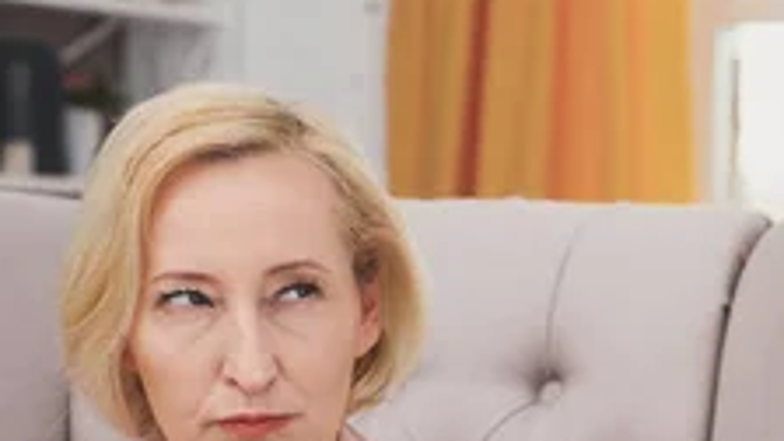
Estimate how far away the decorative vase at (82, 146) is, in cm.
446.9
